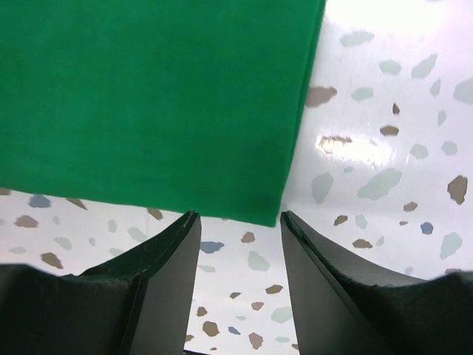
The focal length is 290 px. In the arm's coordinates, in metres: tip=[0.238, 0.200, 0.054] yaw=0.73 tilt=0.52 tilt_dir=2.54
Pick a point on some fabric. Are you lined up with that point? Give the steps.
Fabric: pixel (160, 103)
Spot straight below the gripper: (249, 187)
Gap right in the image ≈ -0.052 m
Gap up in the image ≈ 0.052 m
Image right, in the arm's axes = (cos(yaw), sin(yaw)) = (cos(0.73), sin(0.73)) = (0.745, 0.667)
Image up, in the arm's axes = (-sin(yaw), cos(yaw)) = (-0.667, 0.745)
Move = gap right × image right + gap up × image up = -0.052 × (0.745, 0.667) + 0.052 × (-0.667, 0.745) = (-0.073, 0.004) m
Target = tip + move = (0.238, 0.200) + (-0.073, 0.004) = (0.165, 0.204) m
Length of the move = √((-0.073)² + 0.004²) = 0.073 m
Lined up (within 0.02 m)? 0.073 ≥ 0.02, so no
